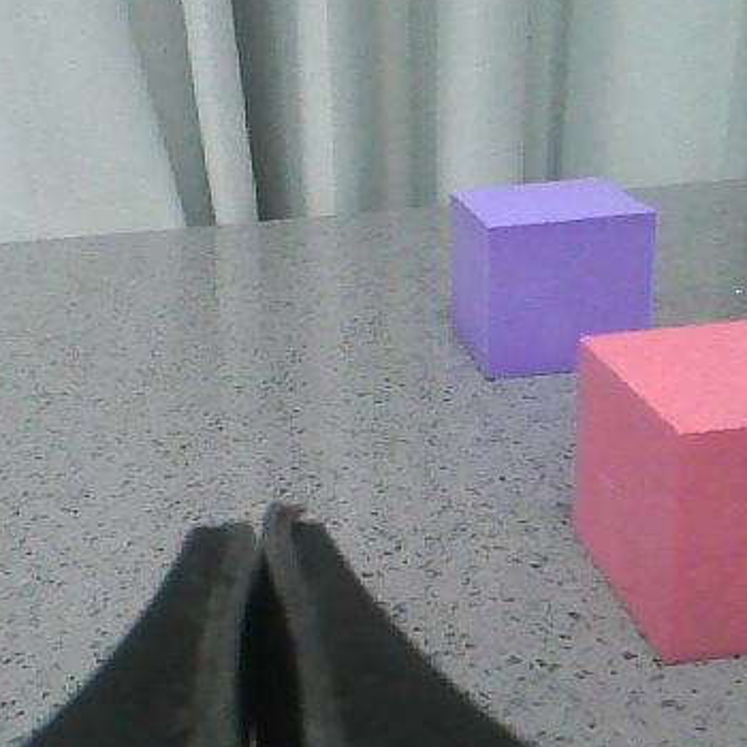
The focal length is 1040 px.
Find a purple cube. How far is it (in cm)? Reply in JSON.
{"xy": [553, 259], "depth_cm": 37.9}
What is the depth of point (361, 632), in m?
0.091
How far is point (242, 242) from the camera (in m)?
0.608
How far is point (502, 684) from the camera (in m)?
0.238
